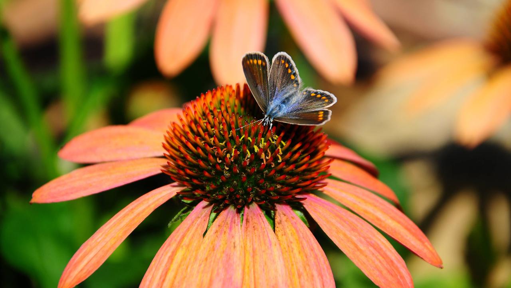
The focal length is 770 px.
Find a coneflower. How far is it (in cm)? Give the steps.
Location: (237, 199)
Endpoints: (38, 189), (424, 235)
Span in the image = sqrt((424 - 38)^2 + (235 - 189)^2) = 389 px
Real span: about 9.2 cm
Depth = focal length * real span / span in the image = 770 * 9.2 / 389 = 18.2 cm
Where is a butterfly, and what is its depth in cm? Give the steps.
Location: (284, 91)
Endpoints: (242, 59), (324, 122)
Span in the image = sqrt((324 - 242)^2 + (122 - 59)^2) = 103 px
Real span: about 2.5 cm
Depth = focal length * real span / span in the image = 770 * 2.5 / 103 = 18.7 cm
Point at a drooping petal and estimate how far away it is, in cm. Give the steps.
Location: (96, 179)
Endpoints: (32, 196), (166, 161)
Span in the image = sqrt((166 - 32)^2 + (196 - 161)^2) = 138 px
Real span: about 3.4 cm
Depth = focal length * real span / span in the image = 770 * 3.4 / 138 = 19.0 cm
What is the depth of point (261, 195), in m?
0.184
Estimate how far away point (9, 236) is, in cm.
23.4
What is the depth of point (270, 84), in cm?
18.9
